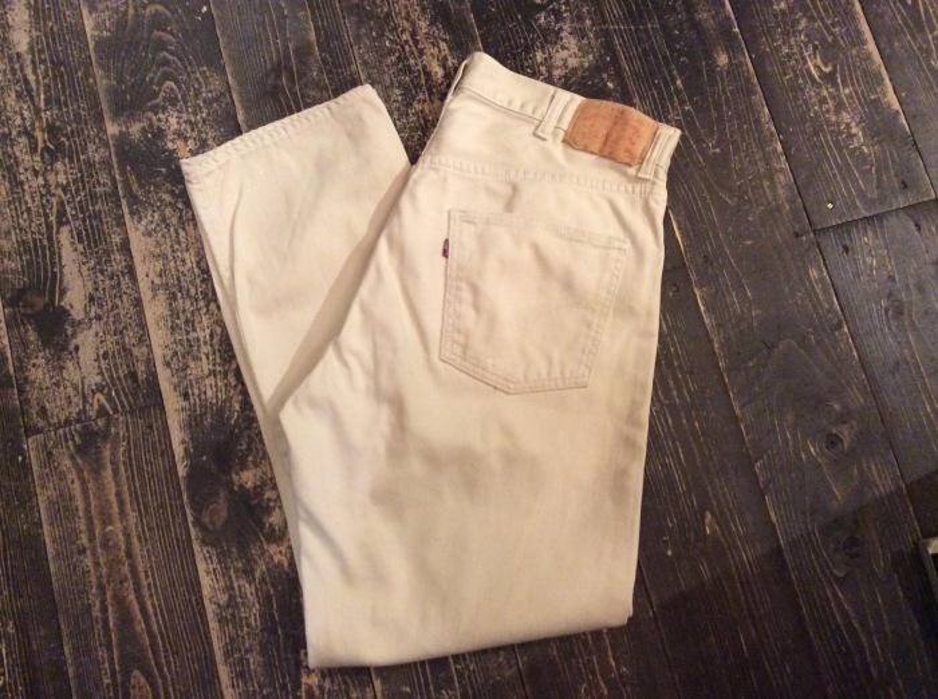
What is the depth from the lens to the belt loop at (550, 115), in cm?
86.3
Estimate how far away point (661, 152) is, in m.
0.864
